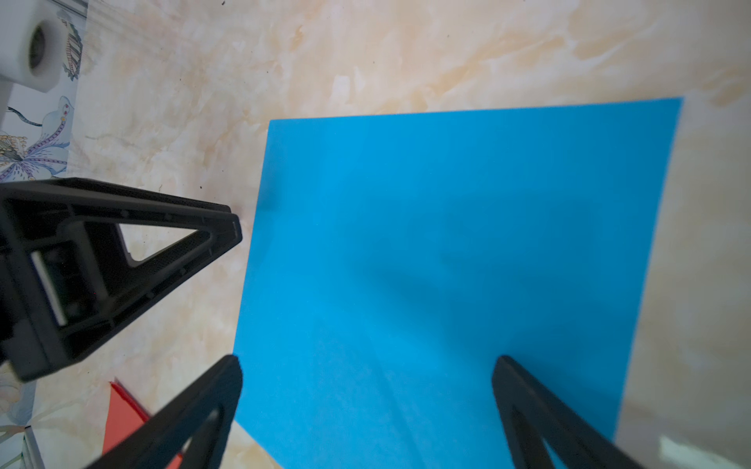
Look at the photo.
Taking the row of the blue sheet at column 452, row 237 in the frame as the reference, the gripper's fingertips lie below it.
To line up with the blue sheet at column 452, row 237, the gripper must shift right.
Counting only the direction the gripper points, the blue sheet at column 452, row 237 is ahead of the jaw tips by 3.3 centimeters.
